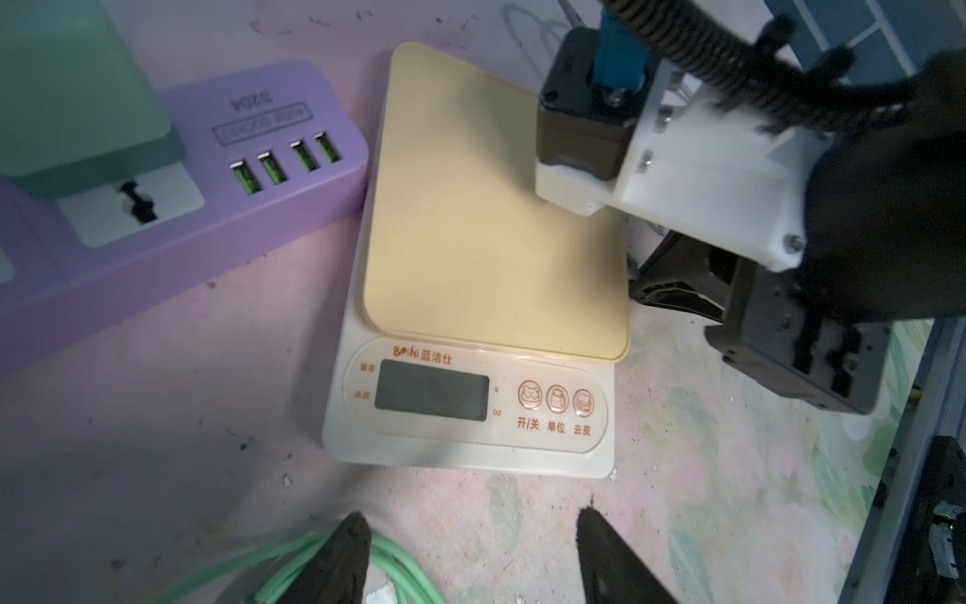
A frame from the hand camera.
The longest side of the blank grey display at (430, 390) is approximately 4.5 cm.
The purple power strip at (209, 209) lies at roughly 11.4 cm from the camera.
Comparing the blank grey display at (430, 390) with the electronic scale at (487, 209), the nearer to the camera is the blank grey display.
